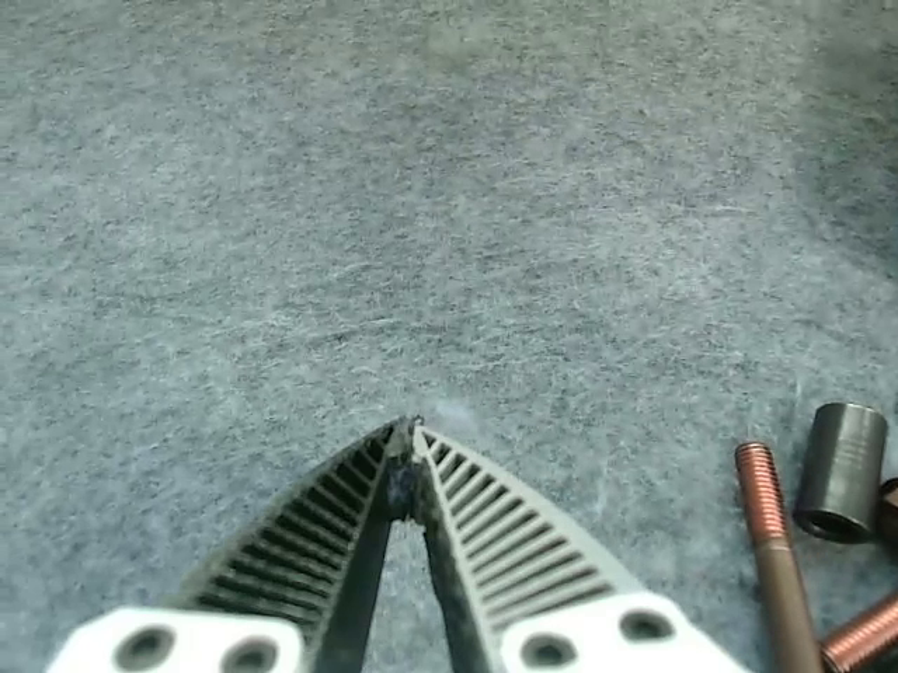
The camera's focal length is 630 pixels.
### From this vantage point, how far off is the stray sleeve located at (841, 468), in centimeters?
About 16 cm.

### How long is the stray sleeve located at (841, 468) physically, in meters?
About 0.04 m.

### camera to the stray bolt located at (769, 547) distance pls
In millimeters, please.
About 161 mm.

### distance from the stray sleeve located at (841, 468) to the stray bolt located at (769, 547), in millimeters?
About 28 mm.

